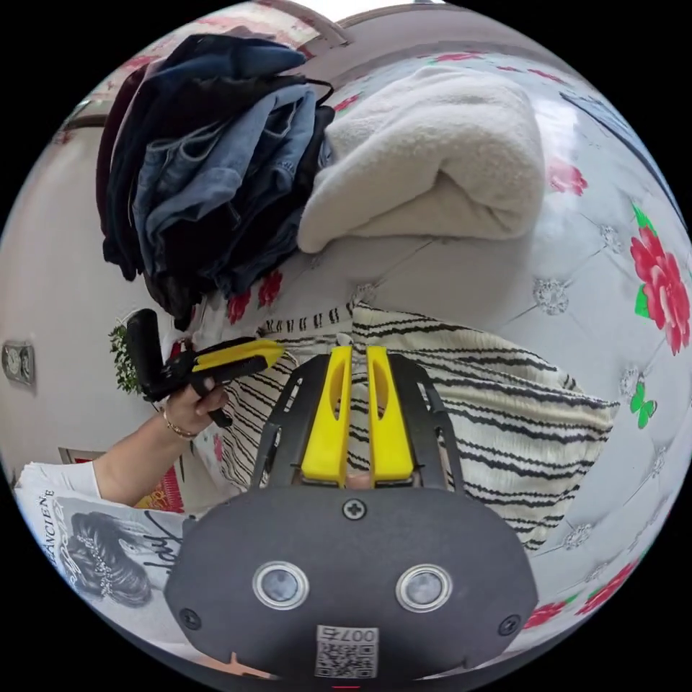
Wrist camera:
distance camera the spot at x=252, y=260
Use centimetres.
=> around 38.1 cm
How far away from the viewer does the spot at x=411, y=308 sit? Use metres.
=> around 0.204 m
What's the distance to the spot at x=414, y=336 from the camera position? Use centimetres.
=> around 19.6 cm
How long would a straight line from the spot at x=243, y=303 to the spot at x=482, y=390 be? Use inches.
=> around 21.3 in
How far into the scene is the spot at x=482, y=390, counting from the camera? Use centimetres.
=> around 14.5 cm
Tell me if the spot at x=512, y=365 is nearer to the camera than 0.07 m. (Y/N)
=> N
